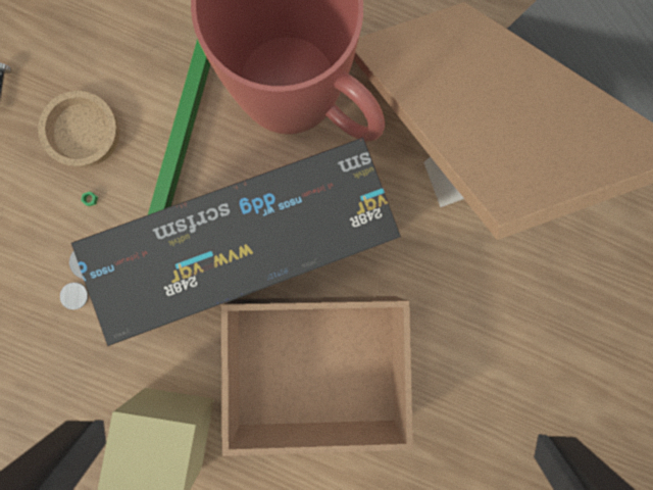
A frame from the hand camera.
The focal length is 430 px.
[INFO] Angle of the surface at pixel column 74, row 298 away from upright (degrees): 90 deg
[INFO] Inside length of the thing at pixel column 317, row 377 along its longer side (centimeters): 11 centimeters
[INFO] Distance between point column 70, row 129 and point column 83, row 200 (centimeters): 6 centimeters
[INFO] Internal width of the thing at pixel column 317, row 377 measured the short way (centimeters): 9 centimeters
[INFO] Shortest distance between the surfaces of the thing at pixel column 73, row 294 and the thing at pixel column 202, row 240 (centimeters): 4 centimeters
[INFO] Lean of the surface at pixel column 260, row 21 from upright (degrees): 7 deg
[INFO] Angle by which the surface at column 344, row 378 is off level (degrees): 0 deg
